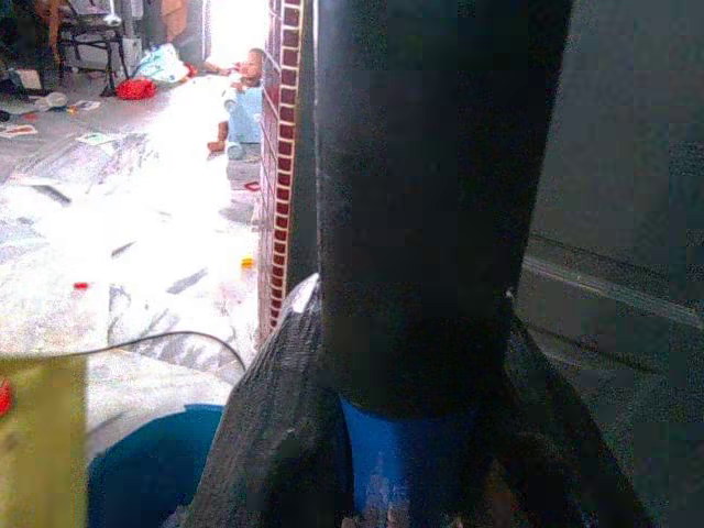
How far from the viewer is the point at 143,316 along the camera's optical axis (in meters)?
1.22

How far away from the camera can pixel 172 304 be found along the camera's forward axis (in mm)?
1273

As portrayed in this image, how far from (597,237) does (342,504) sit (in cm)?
47.3

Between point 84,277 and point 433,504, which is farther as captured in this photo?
point 84,277

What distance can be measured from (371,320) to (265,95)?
0.61 meters

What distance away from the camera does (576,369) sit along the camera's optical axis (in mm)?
543

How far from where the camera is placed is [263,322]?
0.80 metres

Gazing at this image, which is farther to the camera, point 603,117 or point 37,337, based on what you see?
point 37,337

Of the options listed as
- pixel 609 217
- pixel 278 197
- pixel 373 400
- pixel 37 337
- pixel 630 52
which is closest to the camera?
pixel 373 400

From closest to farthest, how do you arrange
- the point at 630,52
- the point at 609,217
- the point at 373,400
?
the point at 373,400 < the point at 630,52 < the point at 609,217

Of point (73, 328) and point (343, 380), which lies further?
point (73, 328)

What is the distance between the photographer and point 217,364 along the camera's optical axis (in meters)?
1.12

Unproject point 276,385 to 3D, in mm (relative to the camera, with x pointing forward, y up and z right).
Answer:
(62, -17, -10)

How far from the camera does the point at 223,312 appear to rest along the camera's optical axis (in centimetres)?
126.9

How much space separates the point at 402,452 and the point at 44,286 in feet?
4.87

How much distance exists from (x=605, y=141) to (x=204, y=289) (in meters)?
1.17

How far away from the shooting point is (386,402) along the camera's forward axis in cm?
6.0

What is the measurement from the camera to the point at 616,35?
373mm

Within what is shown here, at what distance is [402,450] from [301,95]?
17.69 inches

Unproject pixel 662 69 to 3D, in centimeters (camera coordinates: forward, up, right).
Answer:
(37.2, 16.0, 25.9)

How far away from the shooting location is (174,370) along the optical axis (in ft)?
3.58

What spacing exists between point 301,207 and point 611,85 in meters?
0.34

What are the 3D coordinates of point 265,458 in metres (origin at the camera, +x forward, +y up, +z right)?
(0.055, -0.024, -0.011)
